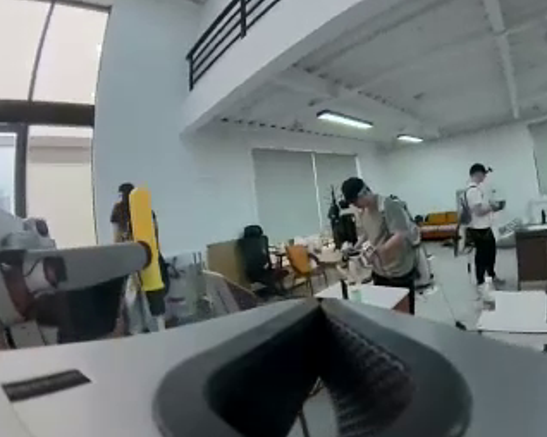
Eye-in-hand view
Taking depth into account, what's the distance between the surface at (372, 95) and the surface at (212, 50) (metres)?
Answer:
about 2.35 m
i need the depth for the surface at (420, 296)
In metres, please.
Answer:
about 3.06 m
What distance is the surface at (270, 67) from the camera at (metres)?
Answer:
about 2.01 m
The surface at (164, 231): more than 6.1 m from the lens or not? Write 1 for yes and 0 for no.
Answer:
0
Estimate the true distance between the surface at (270, 67) and the surface at (207, 224). In metres, please.
Answer:
about 2.68 m
How far are the surface at (420, 296) and the surface at (348, 57) from each other (metres)?
Answer:
about 3.09 m
Say the depth of the surface at (207, 224). In metres, please.
Answer:
about 4.09 m
depth check: the surface at (348, 57) vs the surface at (372, 95), which is farther
Answer:
the surface at (372, 95)
